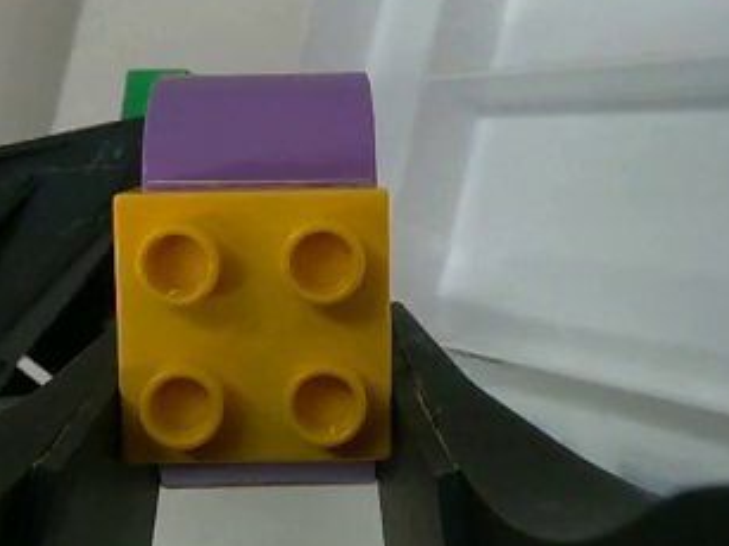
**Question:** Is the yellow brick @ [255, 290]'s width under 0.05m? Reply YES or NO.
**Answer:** YES.

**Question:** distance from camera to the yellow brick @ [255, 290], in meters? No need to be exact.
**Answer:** Approx. 0.11m.

